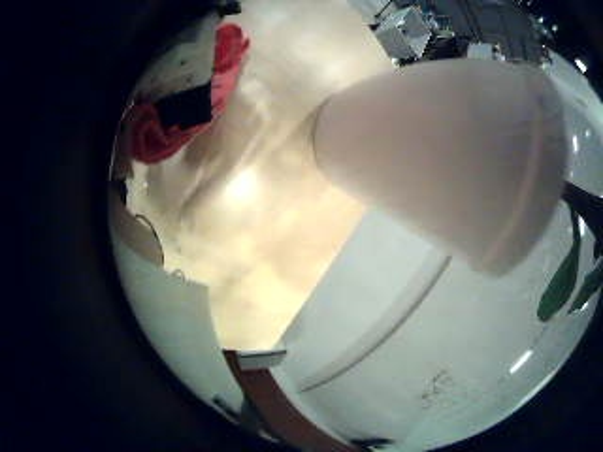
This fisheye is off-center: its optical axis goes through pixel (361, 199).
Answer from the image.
Would the surface at (274, 279) be more than 50 cm from the camera in this shot? -> no
Q: distance between the surface at (253, 213) and the surface at (309, 217)? [cm] -> around 8.0 cm
How far is the surface at (279, 234) away from the surface at (319, 232)? [cm] -> around 6.5 cm
Now find how far the surface at (308, 292) is from the surface at (355, 194). [cm] -> around 26.1 cm
At what distance from the camera does the surface at (309, 217) appear? [cm] -> around 20.4 cm
